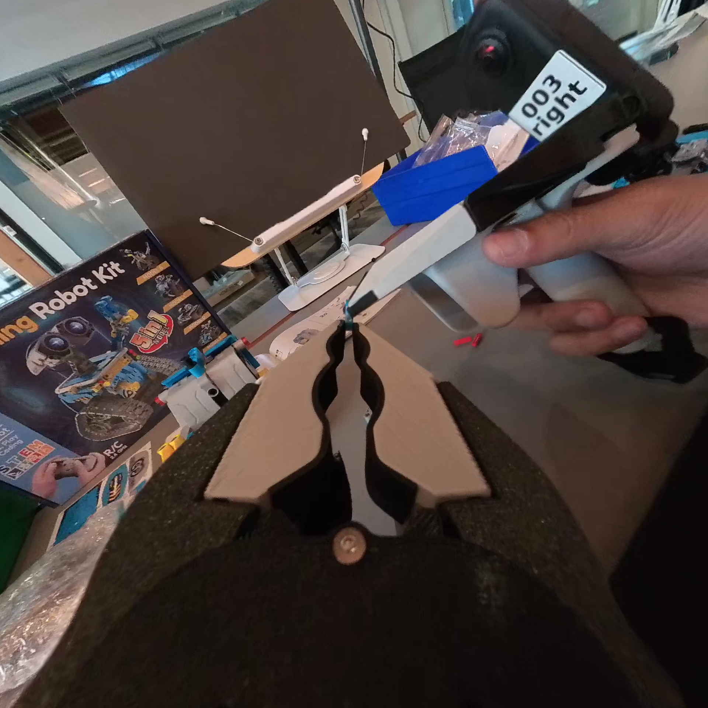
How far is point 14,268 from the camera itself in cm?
179.7

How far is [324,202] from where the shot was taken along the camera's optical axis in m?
0.474

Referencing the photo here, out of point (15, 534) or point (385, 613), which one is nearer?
point (385, 613)

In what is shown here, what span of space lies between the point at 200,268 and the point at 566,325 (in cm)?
48.0

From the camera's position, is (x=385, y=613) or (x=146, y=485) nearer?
(x=385, y=613)

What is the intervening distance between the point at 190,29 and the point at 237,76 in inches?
157.94

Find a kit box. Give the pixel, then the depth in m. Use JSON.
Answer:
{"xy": [96, 344], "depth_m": 0.384}

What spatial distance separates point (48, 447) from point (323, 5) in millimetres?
753

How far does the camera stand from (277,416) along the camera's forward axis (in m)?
0.082

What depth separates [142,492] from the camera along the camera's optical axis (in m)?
0.064

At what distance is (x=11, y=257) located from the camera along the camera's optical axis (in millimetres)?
1775

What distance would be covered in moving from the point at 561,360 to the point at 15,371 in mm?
555

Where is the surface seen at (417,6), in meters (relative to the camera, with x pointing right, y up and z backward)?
(0.865, 4.746, -4.061)

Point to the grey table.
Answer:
(479, 402)

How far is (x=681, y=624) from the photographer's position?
3.91 inches

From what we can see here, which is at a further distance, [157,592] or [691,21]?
[691,21]

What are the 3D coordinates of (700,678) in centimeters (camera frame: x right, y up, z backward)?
(10.5, -9.8, -9.0)

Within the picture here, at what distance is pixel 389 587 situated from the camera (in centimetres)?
4.7

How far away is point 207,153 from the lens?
44.9cm
